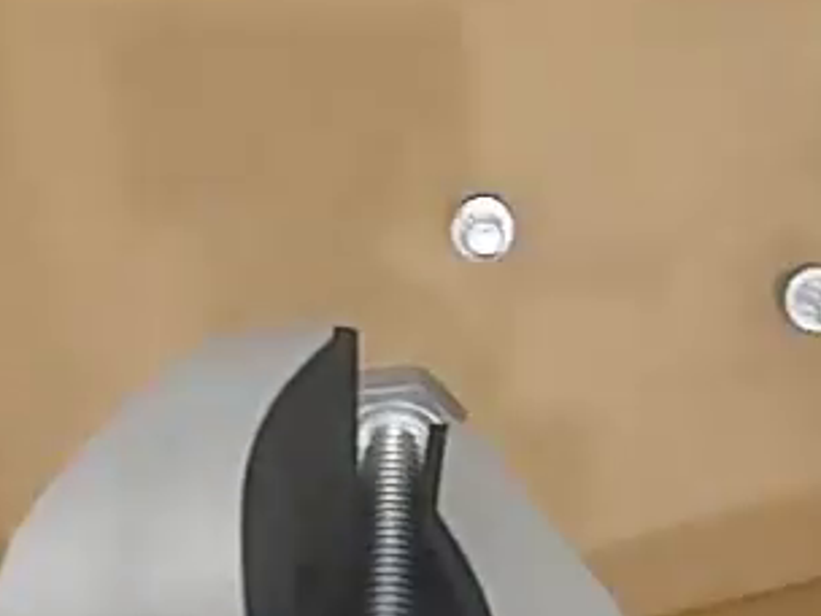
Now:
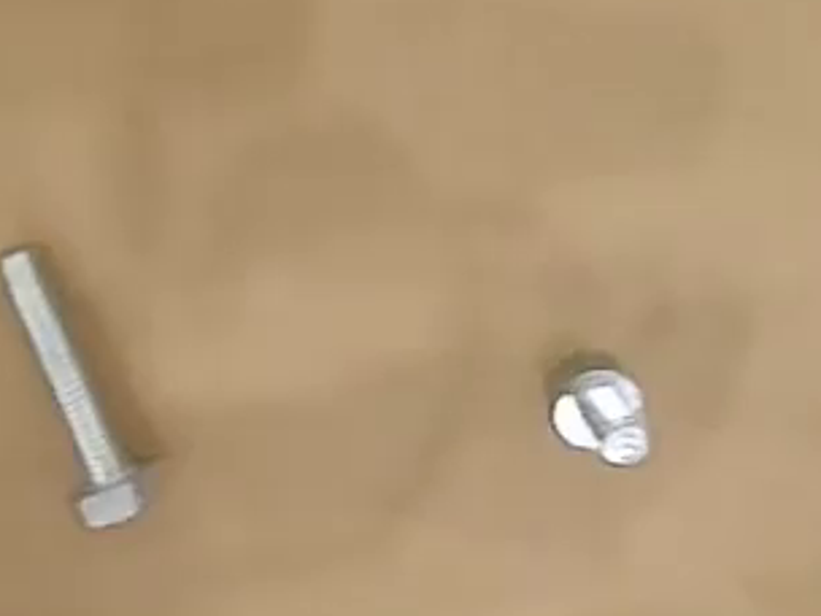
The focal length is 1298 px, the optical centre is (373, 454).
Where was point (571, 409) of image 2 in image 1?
[465, 235]
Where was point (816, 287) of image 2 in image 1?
[655, 131]
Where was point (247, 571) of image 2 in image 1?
hidden
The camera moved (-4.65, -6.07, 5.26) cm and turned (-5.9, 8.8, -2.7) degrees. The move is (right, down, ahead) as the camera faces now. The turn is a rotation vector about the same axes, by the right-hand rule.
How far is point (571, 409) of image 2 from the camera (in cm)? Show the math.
Match in image 1: (465, 235)
Lens distortion: small
Without the rotation = (465, 235) rotated by (5.9, -8.8, 2.7) degrees = (279, 94)
Disparity in y = 94 - 409 = -315 px
Pixels from centre = 94 - 454 = -360 px
Depth = (focal length * move down - pixels from centre * move ahead) / disparity = (1298 * (-6.07) - (-360) * 5.26) / (-315) = (-7878.86 - (-1893.6)) / (-315) = -5985.26 / (-315) = 19.0 cm
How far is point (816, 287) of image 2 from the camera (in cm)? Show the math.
Match in image 1: (655, 131)
Lens distortion: small
Without the rotation = (655, 131) rotated by (5.9, -8.8, 2.7) degrees = (475, 3)
Disparity in x = 475 - 816 = -341 px
Pixels from centre = 475 - 373 = 102 px
Depth = (focal length * move right - pixels from centre * move ahead) / disparity = (1298 * (-4.65) - 102 * 5.26) / (-341) = (-6035.7 - 536.52) / (-341) = -6572.22 / (-341) = 19.3 cm
